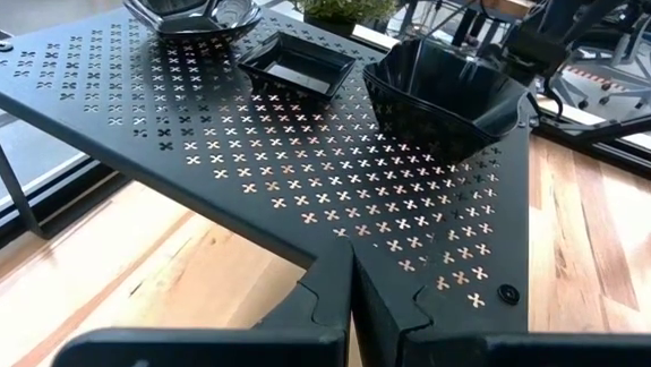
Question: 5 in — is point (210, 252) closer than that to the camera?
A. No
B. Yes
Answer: A

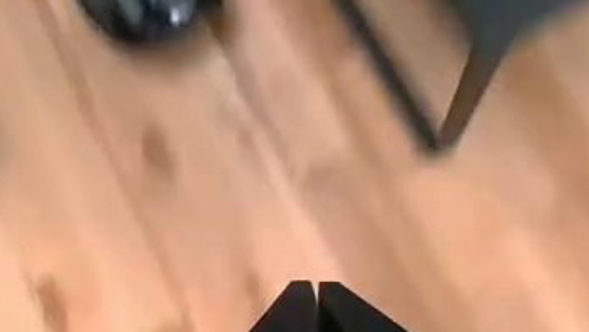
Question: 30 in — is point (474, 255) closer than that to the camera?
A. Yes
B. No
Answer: A

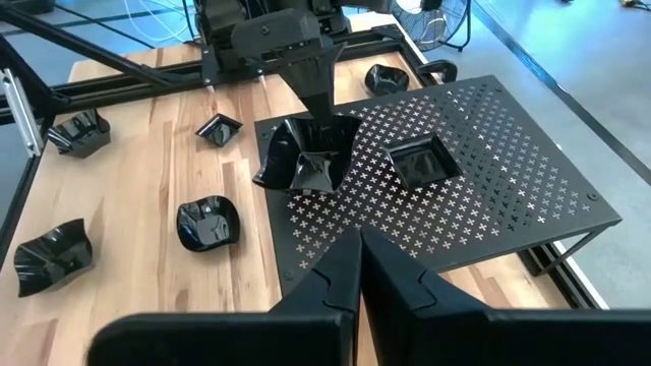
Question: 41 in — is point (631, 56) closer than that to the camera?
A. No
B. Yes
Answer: A

